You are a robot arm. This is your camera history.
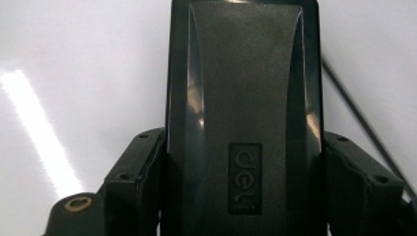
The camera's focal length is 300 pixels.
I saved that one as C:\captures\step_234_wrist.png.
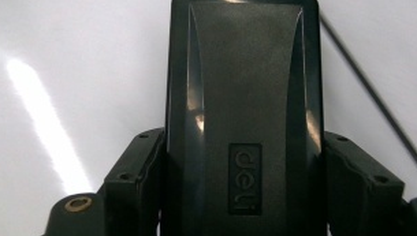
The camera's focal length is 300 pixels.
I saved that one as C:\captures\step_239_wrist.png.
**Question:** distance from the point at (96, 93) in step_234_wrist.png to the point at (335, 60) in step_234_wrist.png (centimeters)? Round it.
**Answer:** Straight line: 10 cm.

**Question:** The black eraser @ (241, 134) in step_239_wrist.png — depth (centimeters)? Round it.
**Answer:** 8 cm, roughly.

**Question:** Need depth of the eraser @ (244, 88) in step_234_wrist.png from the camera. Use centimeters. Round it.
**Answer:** It's roughly 8 cm from the lens.

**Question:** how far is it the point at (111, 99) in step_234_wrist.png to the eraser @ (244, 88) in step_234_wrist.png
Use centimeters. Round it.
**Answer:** Estimated: 6 cm.

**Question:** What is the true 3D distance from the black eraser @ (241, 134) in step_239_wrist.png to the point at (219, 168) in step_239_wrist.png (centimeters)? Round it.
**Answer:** Around 1 cm, point to point.

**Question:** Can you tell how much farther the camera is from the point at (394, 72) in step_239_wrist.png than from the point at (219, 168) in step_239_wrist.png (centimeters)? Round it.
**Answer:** It's 5 cm deeper.

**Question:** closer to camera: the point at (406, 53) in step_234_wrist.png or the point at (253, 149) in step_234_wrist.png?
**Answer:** The point at (253, 149) in step_234_wrist.png is closer.

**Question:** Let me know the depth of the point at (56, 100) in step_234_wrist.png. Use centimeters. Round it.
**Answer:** Its depth is about 12 cm.

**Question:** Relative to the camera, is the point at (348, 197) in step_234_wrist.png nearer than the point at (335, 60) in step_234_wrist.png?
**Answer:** Yes

